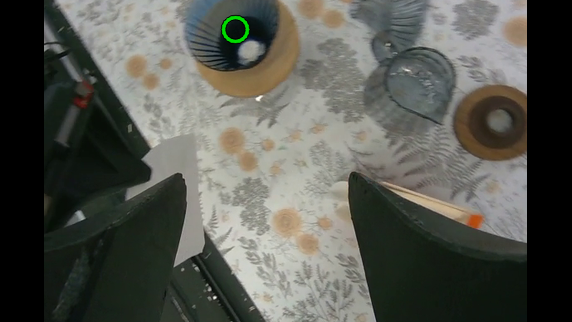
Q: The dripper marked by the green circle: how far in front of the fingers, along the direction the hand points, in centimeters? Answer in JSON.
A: {"value_cm": 24.7}
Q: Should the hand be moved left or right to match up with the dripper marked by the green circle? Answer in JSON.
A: {"value": "left"}
